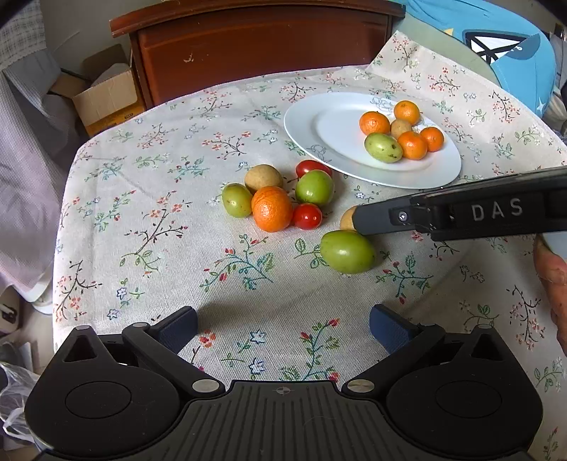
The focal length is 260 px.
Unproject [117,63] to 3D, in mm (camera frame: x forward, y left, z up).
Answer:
(432, 405, 442)

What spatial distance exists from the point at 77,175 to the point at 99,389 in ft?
1.020

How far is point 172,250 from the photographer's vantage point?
182 millimetres

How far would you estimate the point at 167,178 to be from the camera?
0.762ft

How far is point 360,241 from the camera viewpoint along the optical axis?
156 millimetres

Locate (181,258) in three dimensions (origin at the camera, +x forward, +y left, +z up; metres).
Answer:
(0.178, 0.073, -0.010)

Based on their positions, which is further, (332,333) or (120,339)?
(332,333)

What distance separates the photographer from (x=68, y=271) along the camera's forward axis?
165 millimetres

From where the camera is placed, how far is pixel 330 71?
0.390 metres

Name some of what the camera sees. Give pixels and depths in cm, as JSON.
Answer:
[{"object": "green fruit", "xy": [347, 251], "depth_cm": 15.4}]

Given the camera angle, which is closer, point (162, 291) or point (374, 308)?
point (374, 308)

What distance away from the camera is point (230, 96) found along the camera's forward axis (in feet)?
1.067

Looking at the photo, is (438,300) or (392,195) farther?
(392,195)

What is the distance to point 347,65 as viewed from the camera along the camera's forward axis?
39.6cm

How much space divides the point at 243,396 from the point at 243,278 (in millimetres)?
117

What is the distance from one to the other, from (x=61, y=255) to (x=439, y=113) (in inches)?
20.63

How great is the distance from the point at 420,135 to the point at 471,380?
0.247 meters

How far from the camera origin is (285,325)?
14.9 centimetres
